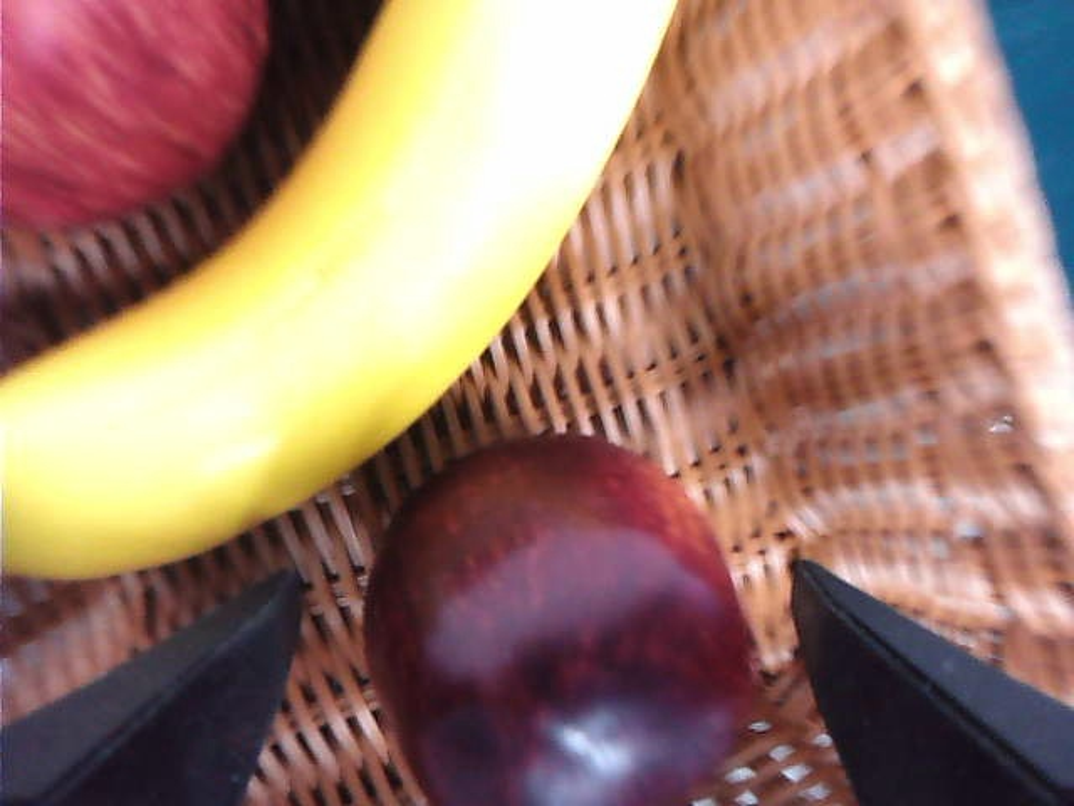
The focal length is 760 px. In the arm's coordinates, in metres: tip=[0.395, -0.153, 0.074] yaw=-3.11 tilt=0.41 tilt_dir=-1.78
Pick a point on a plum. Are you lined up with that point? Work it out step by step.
Plum: pixel (563, 622)
Where the gripper would land: (555, 587)
Gap right in the picture ≈ -0.001 m
Gap up in the picture ≈ -0.002 m
Picture right, in the arm's axes = (cos(yaw), sin(yaw)) = (cos(-3.11), sin(-3.11)) = (-1.000, -0.032)
Picture up, in the arm's axes = (-sin(yaw), cos(yaw)) = (0.032, -1.000)
Move = gap right × picture right + gap up × picture up = -0.001 × (-1.000, -0.032) + (-0.002) × (0.032, -1.000) = (0.001, 0.002) m
New position = tip + move = (0.395, -0.153) + (0.001, 0.002) = (0.396, -0.151) m
Distance to move = √(0.001² + 0.002²) = 0.002 m
Lined up (within 0.02 m)? 0.002 < 0.02, so yes
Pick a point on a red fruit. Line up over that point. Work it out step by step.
Red fruit: pixel (118, 93)
Where the gripper would land: (555, 587)
Gap right in the picture ≈ -0.060 m
Gap up in the picture ≈ 0.070 m
Picture right, in the arm's axes = (cos(yaw), sin(yaw)) = (cos(-3.11), sin(-3.11)) = (-1.000, -0.032)
Picture up, in the arm's axes = (-sin(yaw), cos(yaw)) = (0.032, -1.000)
Move = gap right × picture right + gap up × picture up = -0.060 × (-1.000, -0.032) + 0.070 × (0.032, -1.000) = (0.062, -0.068) m
New position = tip + move = (0.395, -0.153) + (0.062, -0.068) = (0.457, -0.221) m
Distance to move = √(0.062² + (-0.068)²) = 0.092 m
Lined up before moving (within 0.02 m)? 0.092 ≥ 0.02, so no
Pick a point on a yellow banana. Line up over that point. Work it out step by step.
Yellow banana: pixel (321, 319)
Where the gripper would land: (555, 587)
Gap right in the picture ≈ -0.037 m
Gap up in the picture ≈ 0.042 m
Picture right, in the arm's axes = (cos(yaw), sin(yaw)) = (cos(-3.11), sin(-3.11)) = (-1.000, -0.032)
Picture up, in the arm's axes = (-sin(yaw), cos(yaw)) = (0.032, -1.000)
Move = gap right × picture right + gap up × picture up = -0.037 × (-1.000, -0.032) + 0.042 × (0.032, -1.000) = (0.038, -0.041) m
New position = tip + move = (0.395, -0.153) + (0.038, -0.041) = (0.433, -0.194) m
Distance to move = √(0.038² + (-0.041)²) = 0.056 m
Lined up before moving (within 0.02 m)? 0.056 ≥ 0.02, so no
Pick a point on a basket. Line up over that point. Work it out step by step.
Basket: pixel (838, 338)
Where the gripper would land: (555, 587)
Gap right in the picture ≈ 0.053 m
Gap up in the picture ≈ 0.042 m
Picture right, in the arm's axes = (cos(yaw), sin(yaw)) = (cos(-3.11), sin(-3.11)) = (-1.000, -0.032)
Picture up, in the arm's axes = (-sin(yaw), cos(yaw)) = (0.032, -1.000)
Move = gap right × picture right + gap up × picture up = 0.053 × (-1.000, -0.032) + 0.042 × (0.032, -1.000) = (-0.052, -0.044) m
New position = tip + move = (0.395, -0.153) + (-0.052, -0.044) = (0.343, -0.197) m
Distance to move = √((-0.052)² + (-0.044)²) = 0.068 m
Lined up before moving (within 0.02 m)? 0.068 ≥ 0.02, so no
